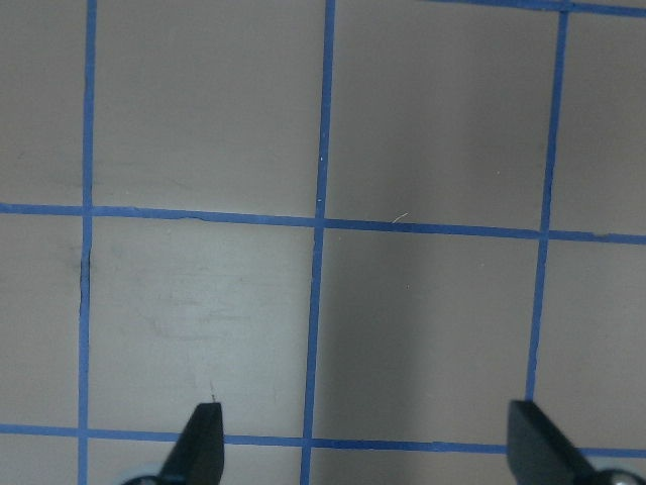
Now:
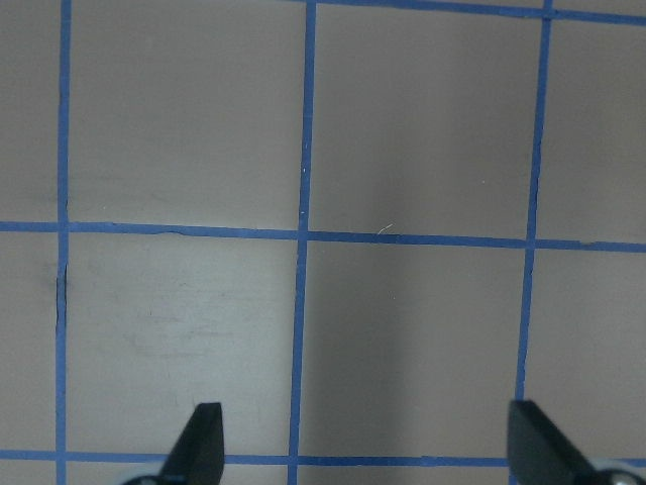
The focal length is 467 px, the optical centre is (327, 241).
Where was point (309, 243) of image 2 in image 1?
[325, 230]
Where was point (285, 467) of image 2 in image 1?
[299, 449]
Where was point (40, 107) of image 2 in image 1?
[67, 95]
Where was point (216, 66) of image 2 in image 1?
[237, 56]
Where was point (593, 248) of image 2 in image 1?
[606, 239]
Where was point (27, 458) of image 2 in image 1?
[50, 434]
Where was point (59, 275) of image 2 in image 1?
[83, 258]
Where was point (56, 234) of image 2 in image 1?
[80, 218]
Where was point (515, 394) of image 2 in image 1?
[526, 383]
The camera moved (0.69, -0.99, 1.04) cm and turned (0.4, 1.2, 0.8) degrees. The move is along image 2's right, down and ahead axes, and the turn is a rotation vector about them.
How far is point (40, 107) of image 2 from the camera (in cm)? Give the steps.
Same point in image 1: (67, 95)
Lens distortion: small
Without the rotation = (67, 95) rotated by (-0.4, -1.2, -0.8) degrees = (53, 101)
Shift in x = 53 - 40 = 13 px
Pixels from centre = 53 - 327 = -274 px
Depth = (focal length * move right - pixels from centre * move ahead) / shift = (467 * 0.69 - (-274) * 1.04) / 13 = (322.23 - (-284.96)) / 13 = 607.19 / 13 = 46.7 cm
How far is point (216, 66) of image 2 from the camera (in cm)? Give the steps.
Same point in image 1: (237, 56)
Lens distortion: small
Without the rotation = (237, 56) rotated by (-0.4, -1.2, -0.8) degrees = (225, 60)
Shift in x = 225 - 216 = 9 px, too small to triangulate
Depth ≈ 46.8 cm
